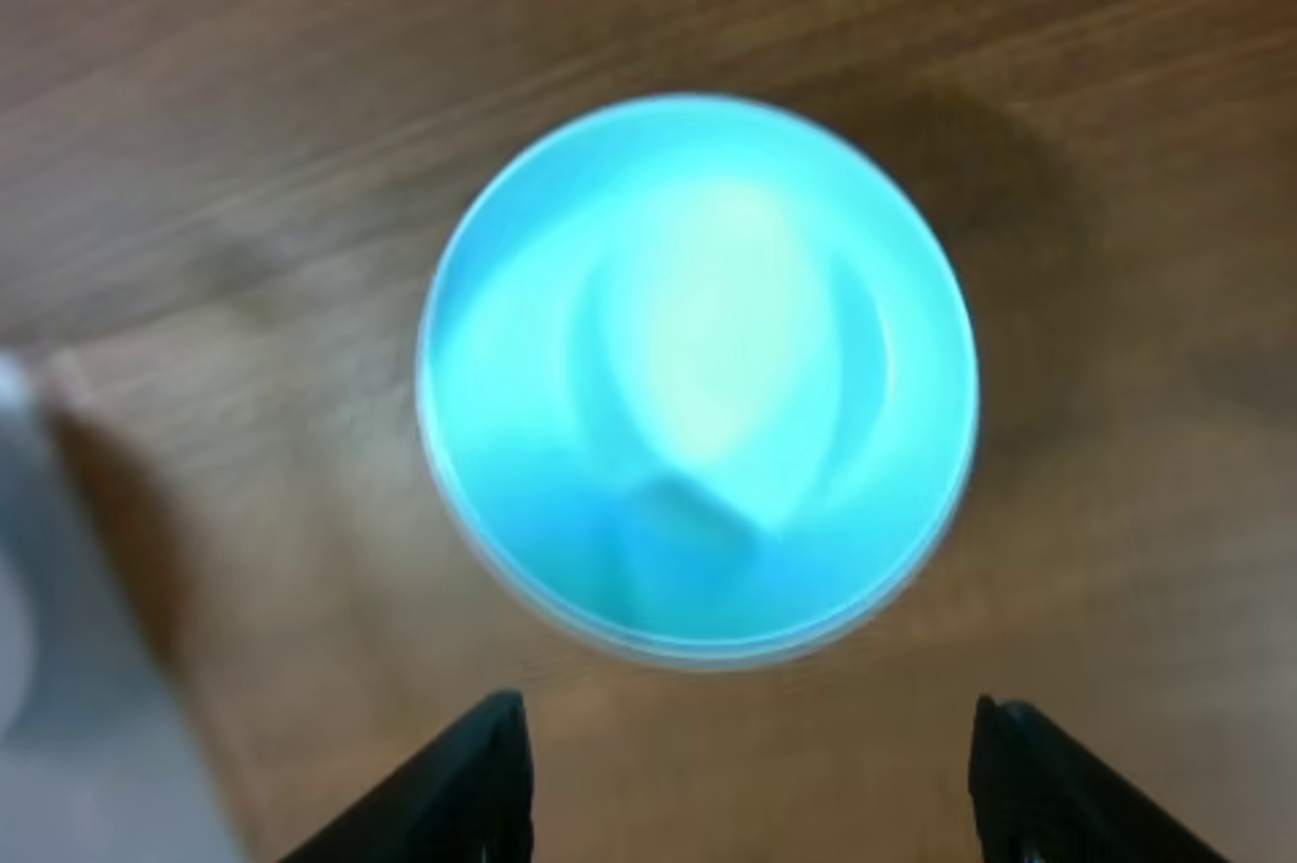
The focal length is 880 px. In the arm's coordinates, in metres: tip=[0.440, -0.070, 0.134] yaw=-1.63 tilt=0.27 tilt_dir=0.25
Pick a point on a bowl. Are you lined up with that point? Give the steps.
Bowl: pixel (702, 378)
Going straight down, the gripper lands at: (820, 449)
Gap right in the image ≈ -0.032 m
Gap up in the image ≈ 0.018 m
Image right, in the arm's axes = (cos(yaw), sin(yaw)) = (cos(-1.63), sin(-1.63)) = (-0.059, -0.998)
Image up, in the arm's axes = (-sin(yaw), cos(yaw)) = (0.998, -0.059)
Move = gap right × image right + gap up × image up = -0.032 × (-0.059, -0.998) + 0.018 × (0.998, -0.059) = (0.020, 0.031) m
New position = tip + move = (0.440, -0.070) + (0.020, 0.031) = (0.460, -0.039) m
Length of the move = √(0.020² + 0.031²) = 0.037 m
Lined up (within 0.02 m)? 0.037 ≥ 0.02, so no
